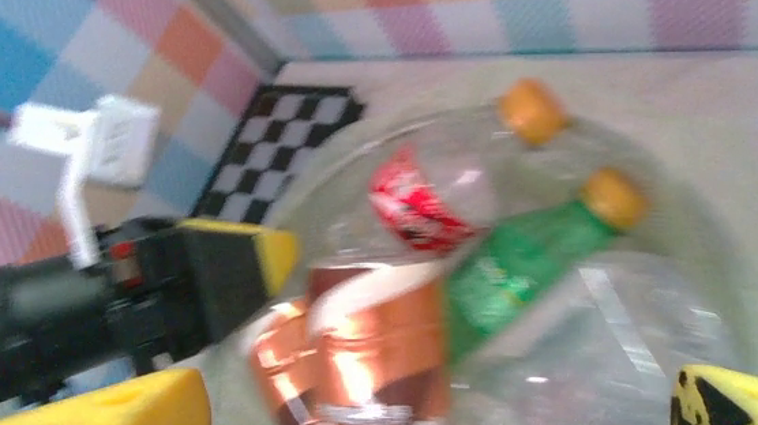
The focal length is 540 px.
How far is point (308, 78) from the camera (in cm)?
84.1
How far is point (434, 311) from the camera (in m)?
0.222
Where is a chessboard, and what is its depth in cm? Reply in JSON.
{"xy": [289, 120], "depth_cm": 73.5}
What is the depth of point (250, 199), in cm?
69.3
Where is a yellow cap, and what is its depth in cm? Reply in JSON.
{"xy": [532, 111], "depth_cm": 23.6}
